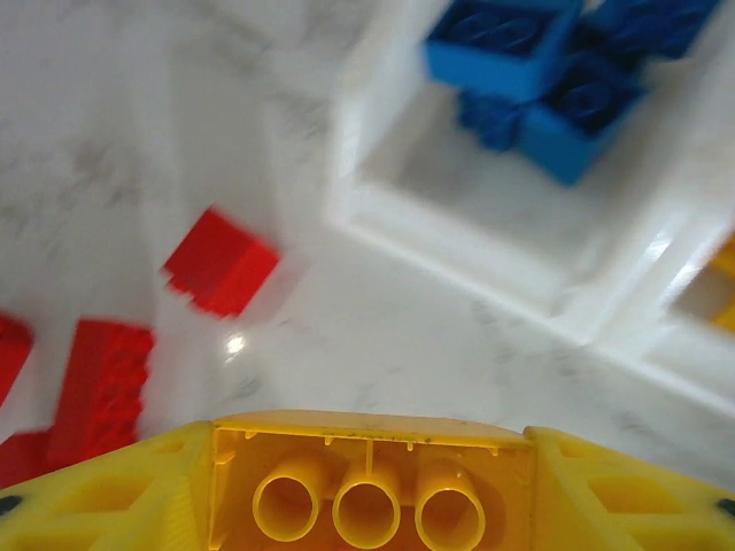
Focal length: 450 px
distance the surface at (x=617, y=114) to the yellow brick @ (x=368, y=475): 165 mm
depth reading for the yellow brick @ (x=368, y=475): 87 mm
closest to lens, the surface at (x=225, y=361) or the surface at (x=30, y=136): the surface at (x=225, y=361)
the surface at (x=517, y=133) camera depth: 206 mm
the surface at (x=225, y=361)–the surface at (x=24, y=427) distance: 116 mm
